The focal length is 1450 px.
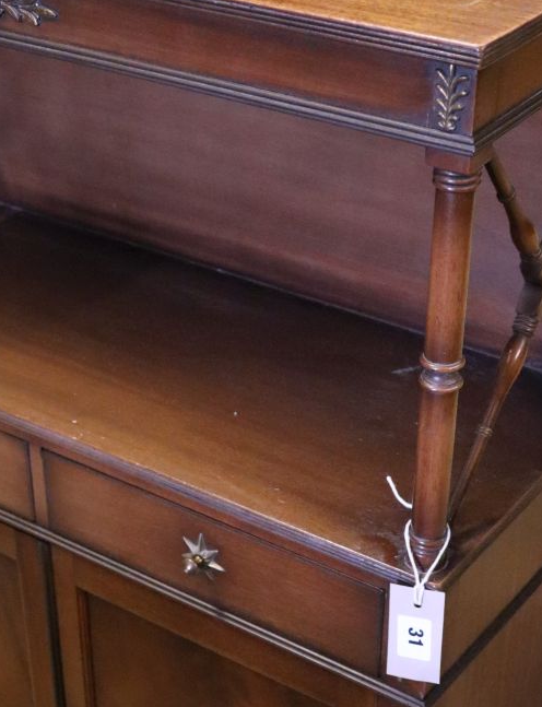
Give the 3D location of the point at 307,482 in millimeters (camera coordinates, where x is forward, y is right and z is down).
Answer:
(1458, 37, 130)

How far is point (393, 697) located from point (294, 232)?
1.99 feet

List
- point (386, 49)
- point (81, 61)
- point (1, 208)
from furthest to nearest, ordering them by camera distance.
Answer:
point (1, 208) → point (81, 61) → point (386, 49)

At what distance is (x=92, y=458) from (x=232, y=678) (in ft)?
0.94

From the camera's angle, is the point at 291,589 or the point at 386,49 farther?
the point at 291,589

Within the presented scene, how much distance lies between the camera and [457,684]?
146cm

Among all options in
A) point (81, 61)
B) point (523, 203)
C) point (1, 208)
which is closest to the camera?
point (81, 61)

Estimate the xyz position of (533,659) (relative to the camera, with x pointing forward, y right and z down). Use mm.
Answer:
(1646, 299, 348)

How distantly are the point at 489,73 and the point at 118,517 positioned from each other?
655mm

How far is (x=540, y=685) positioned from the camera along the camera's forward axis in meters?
1.70

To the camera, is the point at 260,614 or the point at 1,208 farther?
the point at 1,208

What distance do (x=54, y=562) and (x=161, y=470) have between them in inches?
9.4

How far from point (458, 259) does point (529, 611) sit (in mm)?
544

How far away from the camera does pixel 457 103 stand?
1.12 metres

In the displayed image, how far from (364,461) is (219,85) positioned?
44cm

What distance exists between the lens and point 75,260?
189 centimetres

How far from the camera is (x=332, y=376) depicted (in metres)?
1.64

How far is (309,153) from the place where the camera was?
1.70m

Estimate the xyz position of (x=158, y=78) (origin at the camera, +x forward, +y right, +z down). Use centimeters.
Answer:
(129, -10, -24)

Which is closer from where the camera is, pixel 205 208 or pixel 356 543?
pixel 356 543

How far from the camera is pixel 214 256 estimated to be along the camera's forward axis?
1.84 meters

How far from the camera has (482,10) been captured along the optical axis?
1.17 metres

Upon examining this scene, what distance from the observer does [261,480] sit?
146 centimetres
